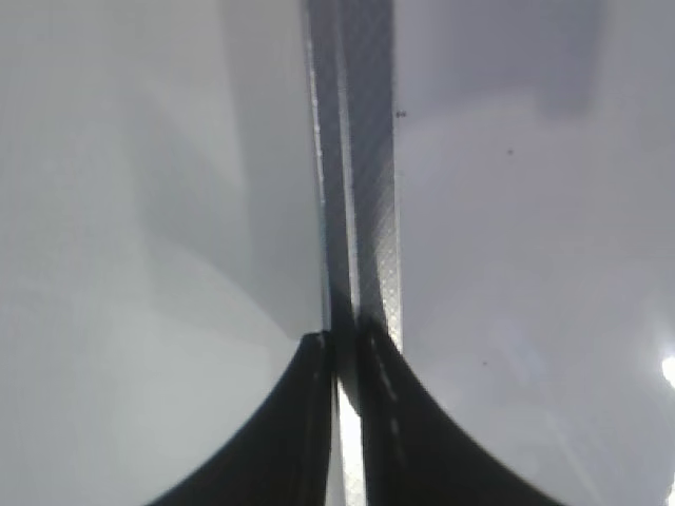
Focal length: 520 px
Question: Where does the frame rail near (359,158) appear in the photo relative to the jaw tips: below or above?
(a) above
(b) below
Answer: a

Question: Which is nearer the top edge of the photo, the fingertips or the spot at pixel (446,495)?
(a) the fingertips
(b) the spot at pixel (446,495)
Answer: a

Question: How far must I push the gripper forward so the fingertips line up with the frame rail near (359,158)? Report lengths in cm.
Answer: 1.9 cm

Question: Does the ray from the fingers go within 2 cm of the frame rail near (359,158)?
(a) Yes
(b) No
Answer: b

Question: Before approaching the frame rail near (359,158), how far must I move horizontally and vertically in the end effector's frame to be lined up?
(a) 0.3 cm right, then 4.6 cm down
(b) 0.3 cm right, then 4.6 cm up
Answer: b

